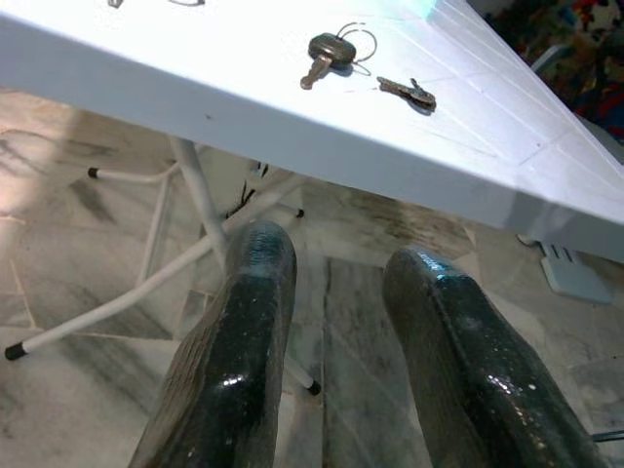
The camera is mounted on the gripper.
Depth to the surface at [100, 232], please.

94.9 cm.

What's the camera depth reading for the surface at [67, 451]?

69.2 cm.

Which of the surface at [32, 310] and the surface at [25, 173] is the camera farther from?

The surface at [25, 173].

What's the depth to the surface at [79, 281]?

86.5 cm.

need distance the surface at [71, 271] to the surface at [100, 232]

11.9 cm.

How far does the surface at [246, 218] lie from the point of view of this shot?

60.6 cm.

